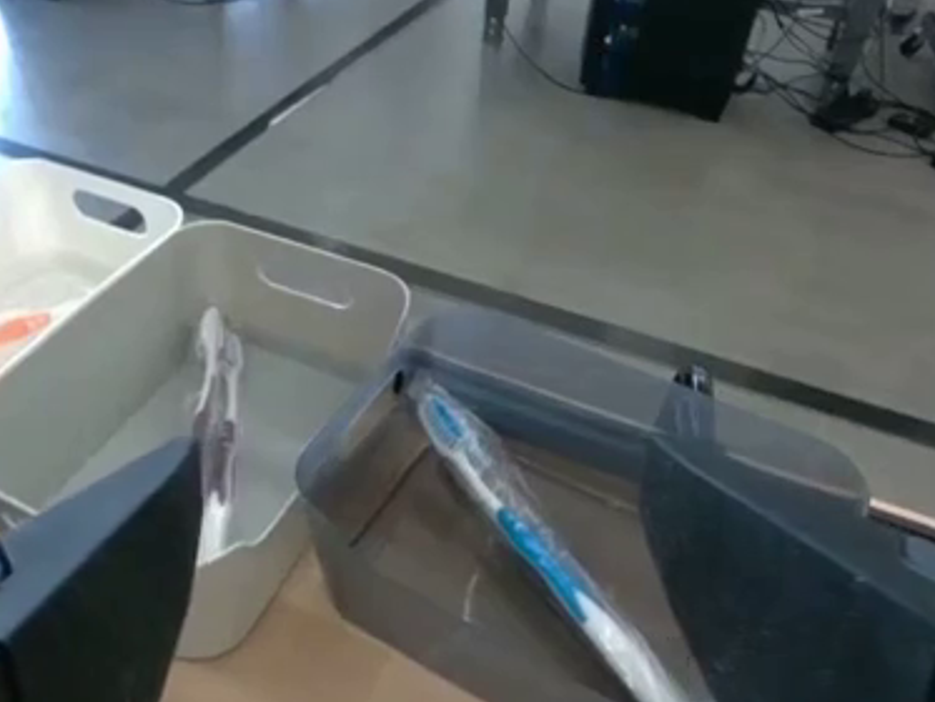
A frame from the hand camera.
How far laterally do the gripper fingers have to travel to be aligned with the toothbrush at x=454, y=429?
right 0.031m
How far must I translate sideways so my jaws align with the grey bin at x=510, y=369?
right 0.058m
L/R offset to the white bin at x=86, y=404 from the tips?
left 0.150m
